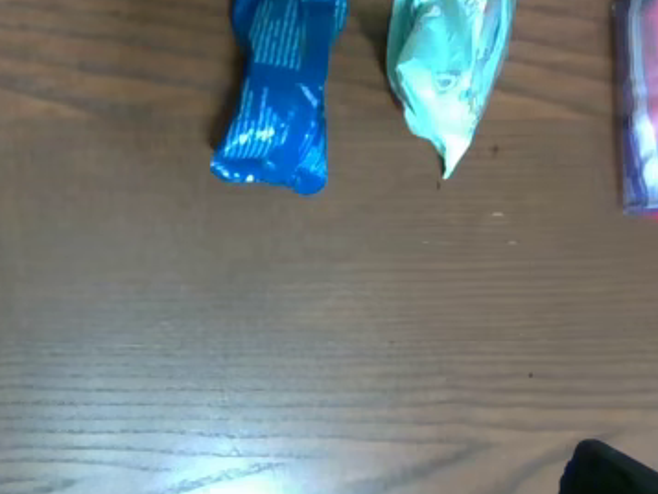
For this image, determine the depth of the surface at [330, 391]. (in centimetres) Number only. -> 31.9
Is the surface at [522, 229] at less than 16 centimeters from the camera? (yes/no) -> no
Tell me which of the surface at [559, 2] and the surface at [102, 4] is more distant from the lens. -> surface at [559, 2]
